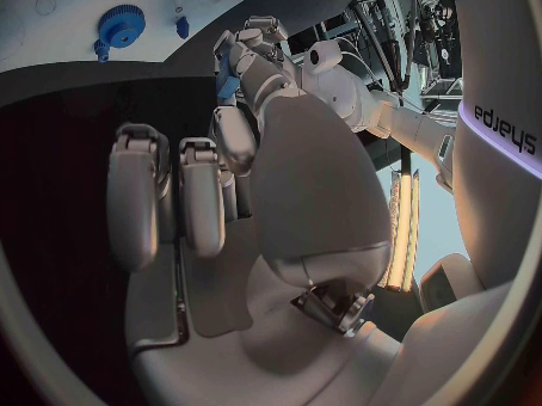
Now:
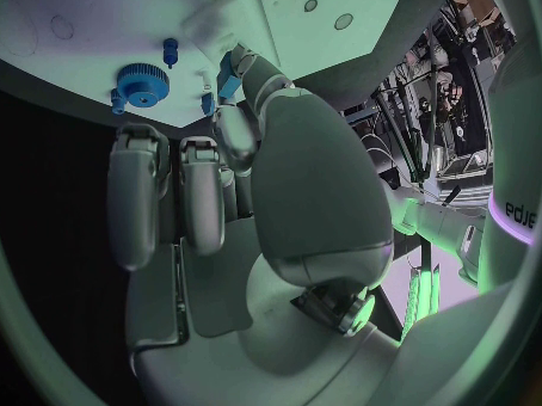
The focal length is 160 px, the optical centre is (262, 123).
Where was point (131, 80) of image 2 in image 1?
[111, 24]
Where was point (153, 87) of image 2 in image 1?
[131, 24]
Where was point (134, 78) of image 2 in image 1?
[113, 21]
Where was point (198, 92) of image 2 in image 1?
[172, 18]
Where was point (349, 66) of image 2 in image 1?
out of view
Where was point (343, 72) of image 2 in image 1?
out of view
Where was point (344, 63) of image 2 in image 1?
out of view
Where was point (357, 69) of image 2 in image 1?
out of view
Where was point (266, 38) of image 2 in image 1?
out of view
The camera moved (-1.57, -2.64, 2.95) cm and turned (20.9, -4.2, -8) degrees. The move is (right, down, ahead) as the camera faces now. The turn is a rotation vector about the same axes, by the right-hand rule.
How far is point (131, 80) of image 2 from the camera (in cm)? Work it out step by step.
In image 1: (111, 24)
Lens distortion: too large to triangulate
Estimated depth ≈ 13.3 cm
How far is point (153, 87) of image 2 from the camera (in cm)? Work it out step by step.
In image 1: (131, 24)
Lens distortion: too large to triangulate
Estimated depth ≈ 15.2 cm
